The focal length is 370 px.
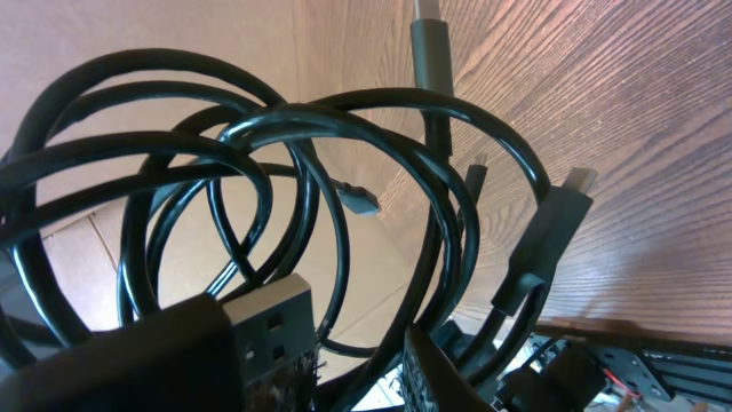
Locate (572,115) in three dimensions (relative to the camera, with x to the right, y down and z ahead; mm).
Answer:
(190, -80, 334)

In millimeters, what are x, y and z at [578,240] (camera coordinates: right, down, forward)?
(247, 43, 425)

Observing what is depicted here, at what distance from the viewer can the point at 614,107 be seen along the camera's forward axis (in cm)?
29.7

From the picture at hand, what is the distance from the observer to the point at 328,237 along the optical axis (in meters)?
1.067

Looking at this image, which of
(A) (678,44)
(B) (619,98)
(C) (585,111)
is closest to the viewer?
(A) (678,44)

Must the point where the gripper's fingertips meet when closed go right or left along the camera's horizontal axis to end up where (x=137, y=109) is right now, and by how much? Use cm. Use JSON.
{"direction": "left", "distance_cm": 43.6}

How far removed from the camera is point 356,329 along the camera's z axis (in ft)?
3.346

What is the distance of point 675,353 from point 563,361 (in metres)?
0.130

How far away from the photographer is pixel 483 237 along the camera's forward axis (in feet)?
2.008

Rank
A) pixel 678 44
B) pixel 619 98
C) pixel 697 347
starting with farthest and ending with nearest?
1. pixel 697 347
2. pixel 619 98
3. pixel 678 44

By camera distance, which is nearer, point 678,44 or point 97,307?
point 678,44

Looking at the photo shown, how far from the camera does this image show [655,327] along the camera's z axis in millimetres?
399

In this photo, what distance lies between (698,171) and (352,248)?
0.855 meters

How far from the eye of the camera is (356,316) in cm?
102.7

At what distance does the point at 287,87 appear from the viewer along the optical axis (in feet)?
3.231

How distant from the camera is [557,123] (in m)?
0.353

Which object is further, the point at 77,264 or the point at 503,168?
the point at 77,264

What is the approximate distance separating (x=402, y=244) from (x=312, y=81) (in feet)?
1.576

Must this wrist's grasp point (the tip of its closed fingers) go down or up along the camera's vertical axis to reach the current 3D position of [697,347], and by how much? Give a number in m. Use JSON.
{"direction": "down", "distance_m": 0.106}

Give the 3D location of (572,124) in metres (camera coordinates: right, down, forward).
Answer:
(0.193, -0.073, 0.340)

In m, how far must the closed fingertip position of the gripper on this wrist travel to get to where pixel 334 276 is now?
0.963

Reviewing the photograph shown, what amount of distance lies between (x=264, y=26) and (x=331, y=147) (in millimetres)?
390

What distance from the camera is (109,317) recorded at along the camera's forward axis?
978 mm

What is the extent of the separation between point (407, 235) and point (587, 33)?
2.261 ft

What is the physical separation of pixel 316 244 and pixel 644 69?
890 millimetres

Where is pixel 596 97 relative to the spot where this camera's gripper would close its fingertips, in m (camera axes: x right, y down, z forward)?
(0.194, -0.123, 0.211)

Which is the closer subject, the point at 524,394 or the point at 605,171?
the point at 605,171
